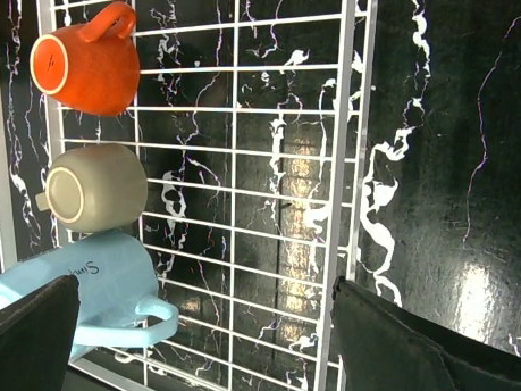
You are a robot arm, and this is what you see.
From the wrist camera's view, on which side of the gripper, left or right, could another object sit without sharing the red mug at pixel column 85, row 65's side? Right
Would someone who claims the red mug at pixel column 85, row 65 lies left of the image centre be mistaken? No
